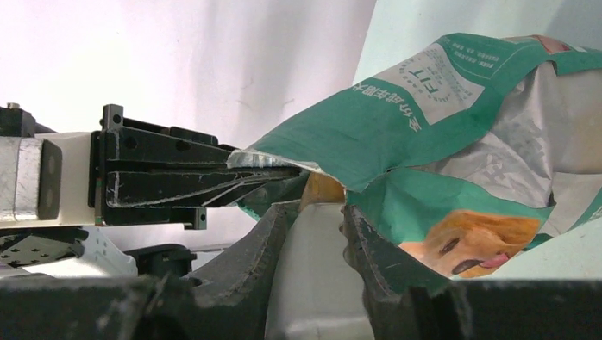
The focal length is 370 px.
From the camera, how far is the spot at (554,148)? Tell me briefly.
22 cm.

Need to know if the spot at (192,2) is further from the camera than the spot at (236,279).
yes

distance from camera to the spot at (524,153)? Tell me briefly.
Roughly 22 cm from the viewpoint.

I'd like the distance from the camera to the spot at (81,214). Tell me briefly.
The spot at (81,214) sits about 24 cm away.

